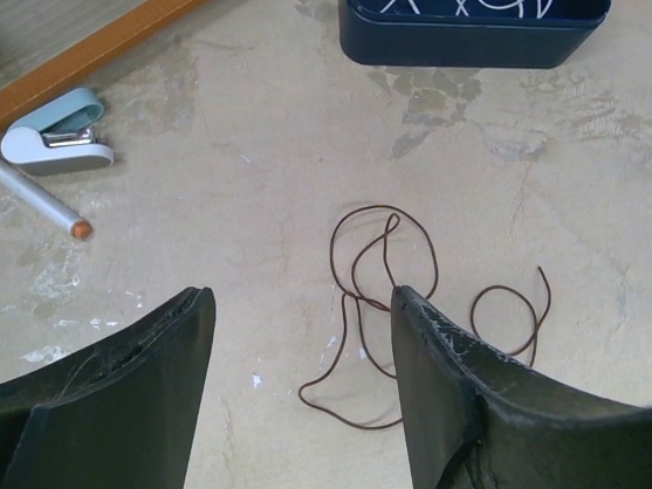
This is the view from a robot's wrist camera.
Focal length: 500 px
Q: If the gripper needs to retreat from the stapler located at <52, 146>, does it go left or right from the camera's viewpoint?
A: right
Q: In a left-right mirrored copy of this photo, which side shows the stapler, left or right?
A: right
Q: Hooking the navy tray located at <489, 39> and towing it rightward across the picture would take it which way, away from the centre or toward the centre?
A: away from the centre
